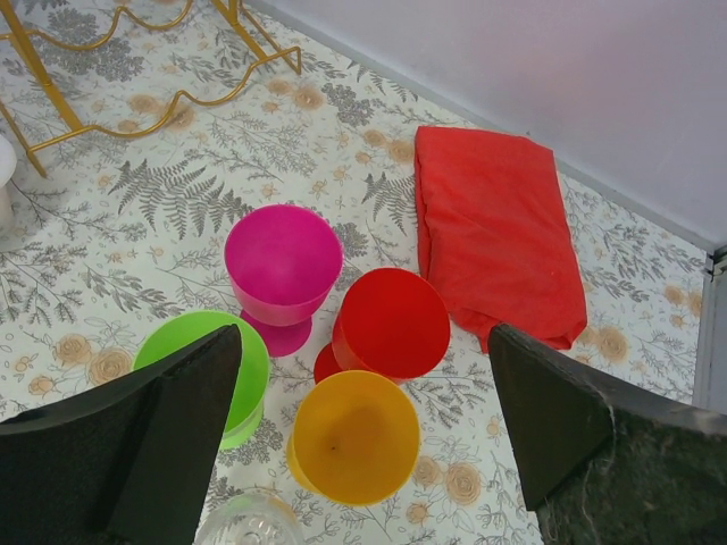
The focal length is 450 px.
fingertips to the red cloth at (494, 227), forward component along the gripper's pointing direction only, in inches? 12.3 in.
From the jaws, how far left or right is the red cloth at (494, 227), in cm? Right by 15.3 cm.
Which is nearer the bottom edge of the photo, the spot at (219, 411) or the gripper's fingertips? The spot at (219, 411).
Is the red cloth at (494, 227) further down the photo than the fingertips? No.
